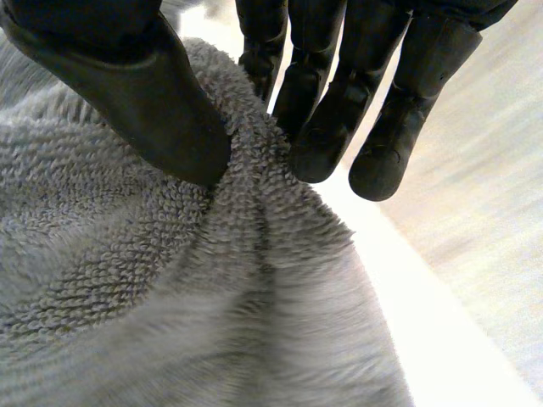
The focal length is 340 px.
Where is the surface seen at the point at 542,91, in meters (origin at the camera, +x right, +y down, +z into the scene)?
(0.368, -0.146, 0.445)

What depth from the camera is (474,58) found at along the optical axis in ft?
1.62

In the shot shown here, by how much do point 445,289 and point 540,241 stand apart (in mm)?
148

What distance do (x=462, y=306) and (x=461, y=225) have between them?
12.8 centimetres

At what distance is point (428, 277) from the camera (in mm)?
547

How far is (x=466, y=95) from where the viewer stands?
502mm

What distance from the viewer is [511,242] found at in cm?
47.5

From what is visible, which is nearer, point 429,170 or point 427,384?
point 427,384

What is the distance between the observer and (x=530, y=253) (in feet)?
1.51

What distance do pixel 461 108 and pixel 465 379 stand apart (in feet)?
1.26

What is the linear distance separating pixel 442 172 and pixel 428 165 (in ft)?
0.08

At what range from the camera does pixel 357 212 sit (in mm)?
571

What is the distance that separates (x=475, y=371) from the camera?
0.45 m

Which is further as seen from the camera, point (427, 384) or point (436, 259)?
point (436, 259)

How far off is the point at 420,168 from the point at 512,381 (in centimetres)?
34.0

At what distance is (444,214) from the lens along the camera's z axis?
0.53 m

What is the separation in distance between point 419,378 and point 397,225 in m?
0.26

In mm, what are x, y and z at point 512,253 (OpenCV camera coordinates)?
(349, 75, 475)

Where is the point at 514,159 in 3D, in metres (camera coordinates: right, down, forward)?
(0.348, -0.058, 0.467)

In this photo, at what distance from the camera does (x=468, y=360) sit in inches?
17.97
